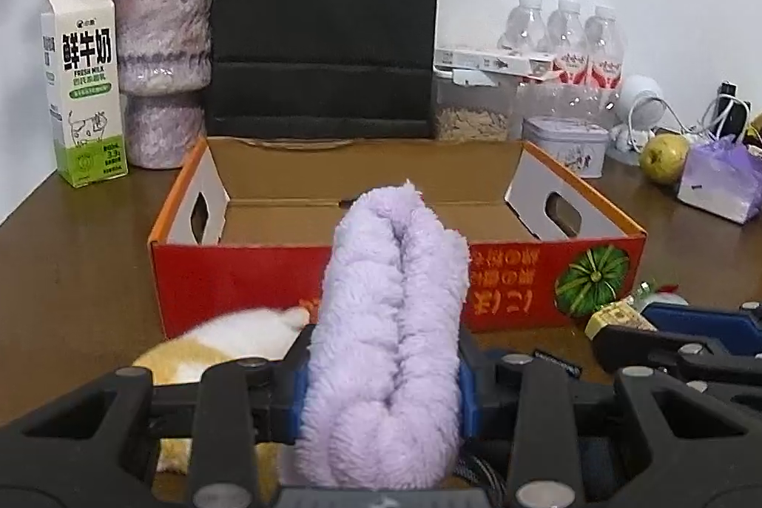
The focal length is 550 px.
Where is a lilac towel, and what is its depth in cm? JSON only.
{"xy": [389, 338], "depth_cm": 12.1}
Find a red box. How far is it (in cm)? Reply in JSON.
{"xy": [247, 278], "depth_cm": 31.6}
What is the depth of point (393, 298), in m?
0.132
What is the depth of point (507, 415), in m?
0.102
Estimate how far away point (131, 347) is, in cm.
31.9
